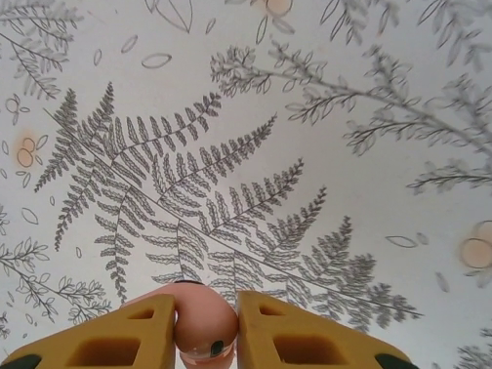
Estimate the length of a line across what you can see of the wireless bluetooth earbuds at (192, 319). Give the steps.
True span: about 2.6 cm
Edges: (162, 287), (232, 362)
Apparent span = sqrt((232 - 162)^2 + (362 - 287)^2) = 103 px
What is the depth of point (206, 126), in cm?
14.6
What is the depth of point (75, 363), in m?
0.065
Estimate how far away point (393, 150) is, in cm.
12.7
